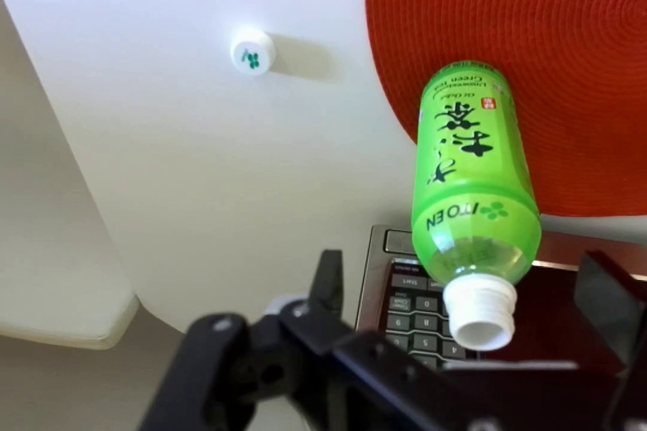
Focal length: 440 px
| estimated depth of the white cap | 12.8 in |
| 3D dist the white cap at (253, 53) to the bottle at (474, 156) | 7.6 in |
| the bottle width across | 2.5 in |
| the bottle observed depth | 9.0 in |
